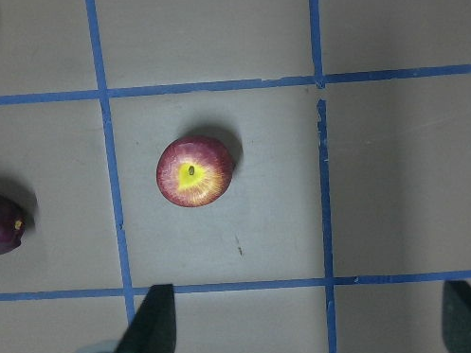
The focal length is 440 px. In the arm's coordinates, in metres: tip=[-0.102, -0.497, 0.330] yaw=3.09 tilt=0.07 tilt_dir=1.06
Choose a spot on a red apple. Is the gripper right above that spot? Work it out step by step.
Red apple: pixel (194, 172)
Where the gripper would land: (291, 136)
Gap right in the picture ~ -0.098 m
Gap up in the picture ~ -0.027 m
Picture right, in the arm's axes = (cos(yaw), sin(yaw)) = (cos(3.09), sin(3.09)) = (-0.999, 0.052)
Picture up, in the arm's axes = (-sin(yaw), cos(yaw)) = (-0.052, -0.999)
Move = gap right * picture right + gap up * picture up = -0.098 * (-0.999, 0.052) + (-0.027) * (-0.052, -0.999) = (0.099, 0.022) m
New position = tip + move = (-0.102, -0.497) + (0.099, 0.022) = (-0.003, -0.475) m
Length of the move = sqrt(0.099**2 + 0.022**2) = 0.101 m
Lined up (within 0.02 m)? 0.101 >= 0.02, so no
